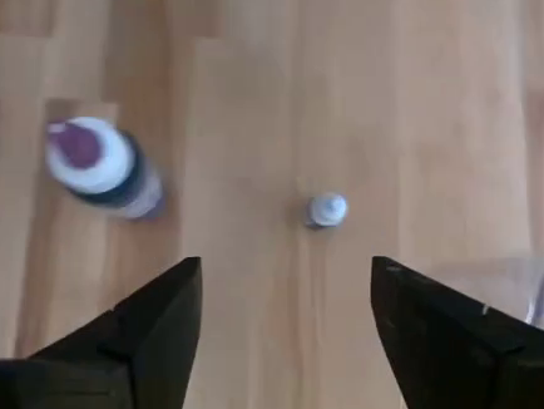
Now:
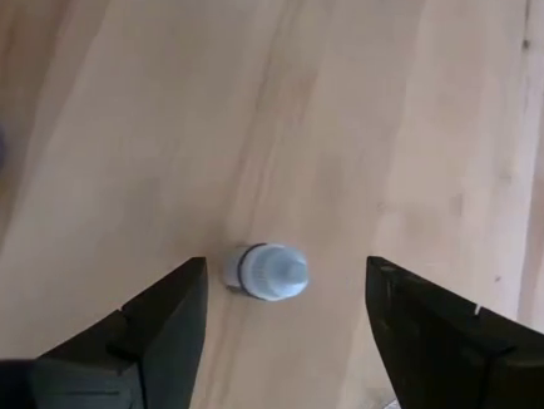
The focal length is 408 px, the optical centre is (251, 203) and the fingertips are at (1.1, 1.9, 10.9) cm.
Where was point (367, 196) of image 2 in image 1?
[386, 146]
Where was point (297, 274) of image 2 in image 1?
[340, 205]
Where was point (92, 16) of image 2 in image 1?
[187, 89]
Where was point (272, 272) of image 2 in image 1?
[326, 208]
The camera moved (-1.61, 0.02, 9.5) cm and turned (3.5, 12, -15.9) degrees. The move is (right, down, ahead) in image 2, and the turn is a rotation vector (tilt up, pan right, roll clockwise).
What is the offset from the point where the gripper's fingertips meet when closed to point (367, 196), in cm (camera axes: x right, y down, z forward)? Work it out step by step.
Same point in image 1: (386, 146)
Lens distortion: small
With the camera's turn undone = (386, 146) rotated by (-3.5, -12, 15.9) degrees = (303, 199)
Disparity in x = 303 - 367 = -64 px
Pixels from centre = 303 - 251 = 52 px
Depth = (focal length * move right - pixels from centre * move ahead) / disparity = (408 * (-1.61) - 52 * 9.5) / (-64) = (-656.88 - 494) / (-64) = -1150.88 / (-64) = 18.0 cm
Right of the camera = (x - centre x) * depth / focal length = (367 - 251) * 18.0 / 408 = 5.1 cm
Down from the camera = (y - centre y) * depth / focal length = (196 - 203) * 18.0 / 408 = -0.3 cm
Offset = (right, down, depth) - fingertips = (5.1, -0.3, 18.0) - (1.1, 1.9, 10.9) = (4.0, -2.2, 7.1) cm
Between the fingers? no
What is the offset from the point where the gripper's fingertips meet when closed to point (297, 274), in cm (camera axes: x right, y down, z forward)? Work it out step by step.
Same point in image 1: (340, 205)
Lens distortion: small
With the camera's turn undone = (340, 205) rotated by (-3.5, -12, 15.9) degrees = (247, 242)
Disparity in x = 247 - 297 = -50 px
Pixels from centre = 247 - 251 = -4 px
Depth = (focal length * move right - pixels from centre * move ahead) / disparity = (408 * (-1.61) - (-4) * 9.5) / (-50) = (-656.88 - (-38)) / (-50) = -618.88 / (-50) = 12.4 cm
Right of the camera = (x - centre x) * depth / focal length = (297 - 251) * 12.4 / 408 = 1.4 cm
Down from the camera = (y - centre y) * depth / focal length = (274 - 203) * 12.4 / 408 = 2.2 cm
Offset = (right, down, depth) - fingertips = (1.4, 2.2, 12.4) - (1.1, 1.9, 10.9) = (0.3, 0.3, 1.5) cm
Between the fingers? maybe
